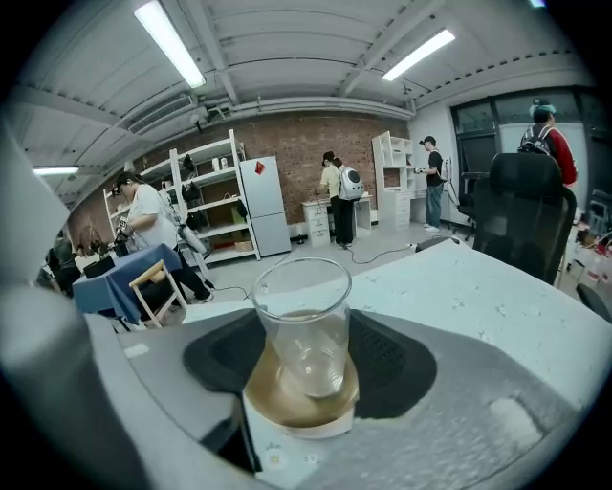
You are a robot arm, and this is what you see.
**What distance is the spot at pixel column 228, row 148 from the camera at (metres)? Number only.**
1.886

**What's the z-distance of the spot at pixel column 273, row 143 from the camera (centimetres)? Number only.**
231.1

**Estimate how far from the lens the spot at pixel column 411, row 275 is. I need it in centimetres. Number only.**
25.0

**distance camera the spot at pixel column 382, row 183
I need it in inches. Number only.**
103.9

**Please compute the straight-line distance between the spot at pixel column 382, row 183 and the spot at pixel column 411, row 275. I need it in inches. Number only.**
117.6

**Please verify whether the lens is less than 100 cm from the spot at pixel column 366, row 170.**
No.

